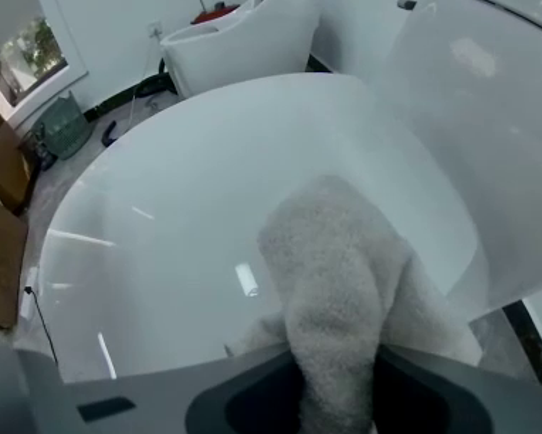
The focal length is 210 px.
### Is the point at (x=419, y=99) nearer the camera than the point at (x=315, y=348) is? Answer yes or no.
no

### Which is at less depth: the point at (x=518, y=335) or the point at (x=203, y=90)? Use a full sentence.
Measured from the camera, the closer of the point at (x=518, y=335) and the point at (x=203, y=90) is the point at (x=518, y=335).

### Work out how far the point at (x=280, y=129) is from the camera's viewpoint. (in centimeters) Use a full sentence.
The point at (x=280, y=129) is at a depth of 24.7 cm.

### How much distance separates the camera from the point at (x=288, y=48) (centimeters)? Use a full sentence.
The camera sees the point at (x=288, y=48) at a depth of 75.5 cm.

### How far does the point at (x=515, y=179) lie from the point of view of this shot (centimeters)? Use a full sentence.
The point at (x=515, y=179) sits 12.6 cm from the camera.

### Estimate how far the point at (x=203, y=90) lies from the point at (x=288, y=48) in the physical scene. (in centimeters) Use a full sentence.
The distance from the point at (x=288, y=48) to the point at (x=203, y=90) is 38.2 cm.

